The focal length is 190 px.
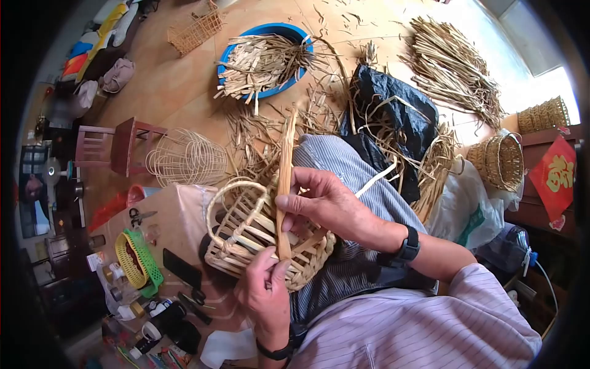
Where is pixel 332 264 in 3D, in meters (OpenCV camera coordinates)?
(0.067, 0.157, 0.363)

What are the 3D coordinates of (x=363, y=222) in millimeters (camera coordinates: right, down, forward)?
(78, 41, 218)

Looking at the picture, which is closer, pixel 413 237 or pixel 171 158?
pixel 413 237

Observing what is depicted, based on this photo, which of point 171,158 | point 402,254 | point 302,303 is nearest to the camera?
point 402,254

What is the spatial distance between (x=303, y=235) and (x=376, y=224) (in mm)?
122

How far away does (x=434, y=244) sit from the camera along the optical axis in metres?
0.228

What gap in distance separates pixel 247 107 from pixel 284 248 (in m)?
0.772

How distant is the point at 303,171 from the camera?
25.1cm

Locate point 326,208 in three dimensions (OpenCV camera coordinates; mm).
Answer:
(33, 24, 225)

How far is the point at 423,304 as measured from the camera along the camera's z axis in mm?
197

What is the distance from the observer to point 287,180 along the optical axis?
0.251 m

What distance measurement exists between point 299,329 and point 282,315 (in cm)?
9.2

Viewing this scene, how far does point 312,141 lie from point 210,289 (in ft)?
1.632

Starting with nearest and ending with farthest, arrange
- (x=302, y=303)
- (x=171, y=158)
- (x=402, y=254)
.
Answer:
(x=402, y=254), (x=302, y=303), (x=171, y=158)

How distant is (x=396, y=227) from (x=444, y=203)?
28.58 inches

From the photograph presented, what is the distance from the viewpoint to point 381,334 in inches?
7.94

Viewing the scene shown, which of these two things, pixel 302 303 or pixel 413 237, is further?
pixel 302 303

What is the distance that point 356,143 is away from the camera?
0.739 m

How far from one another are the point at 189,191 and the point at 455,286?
677 millimetres

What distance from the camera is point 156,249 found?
474mm

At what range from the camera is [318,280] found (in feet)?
1.183

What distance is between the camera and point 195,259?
0.452m
